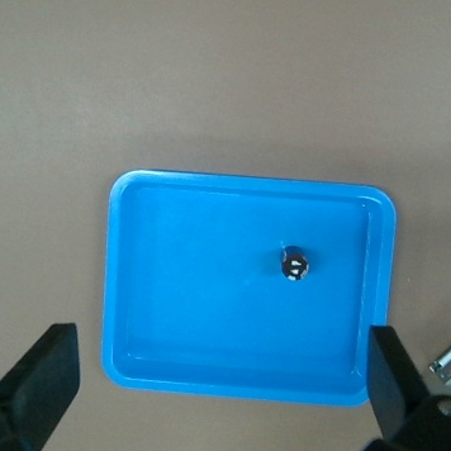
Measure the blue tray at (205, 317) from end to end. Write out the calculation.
Physical span ≈ 33.0 cm
Endpoints: (105, 277), (388, 298)
Apparent span = √((388 − 105)² + (298 − 277)²) = 284 px
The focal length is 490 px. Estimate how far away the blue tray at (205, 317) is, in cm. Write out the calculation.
Depth = focal length × physical span / apparent span = 490 × 33.0 / 284 = 56.9 cm
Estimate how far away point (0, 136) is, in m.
0.587
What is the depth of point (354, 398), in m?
0.581
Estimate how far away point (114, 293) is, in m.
0.571
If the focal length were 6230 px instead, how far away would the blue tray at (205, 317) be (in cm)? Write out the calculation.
Depth = focal length × physical span / apparent span = 6230 × 33.0 / 284 = 723.9 cm
